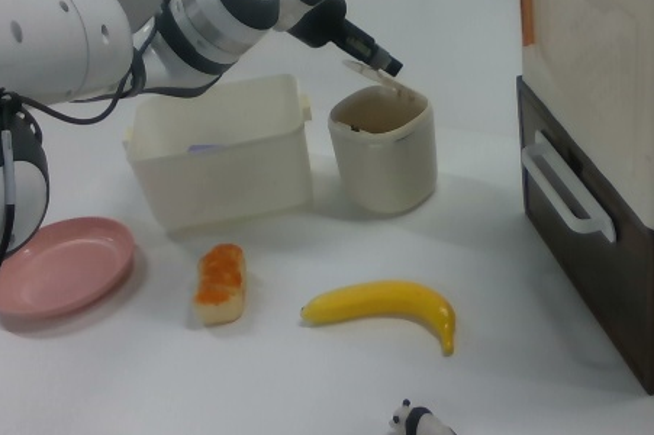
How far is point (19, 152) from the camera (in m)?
0.616
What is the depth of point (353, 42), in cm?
108.8
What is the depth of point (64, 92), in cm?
71.5
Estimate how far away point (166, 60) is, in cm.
95.0
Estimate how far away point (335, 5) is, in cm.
106.9
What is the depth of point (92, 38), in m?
0.712
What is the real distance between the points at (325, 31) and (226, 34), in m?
0.175
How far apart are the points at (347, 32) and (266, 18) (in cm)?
16.9
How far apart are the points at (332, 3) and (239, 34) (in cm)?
17.7
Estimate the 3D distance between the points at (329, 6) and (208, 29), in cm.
19.1
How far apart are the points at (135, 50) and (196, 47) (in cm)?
6.3
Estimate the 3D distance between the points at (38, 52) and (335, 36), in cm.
45.9
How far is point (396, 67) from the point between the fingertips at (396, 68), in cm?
1.7
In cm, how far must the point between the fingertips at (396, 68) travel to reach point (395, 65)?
2.1
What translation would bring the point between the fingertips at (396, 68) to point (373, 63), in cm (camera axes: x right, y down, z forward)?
-3.0, 0.2, -7.9
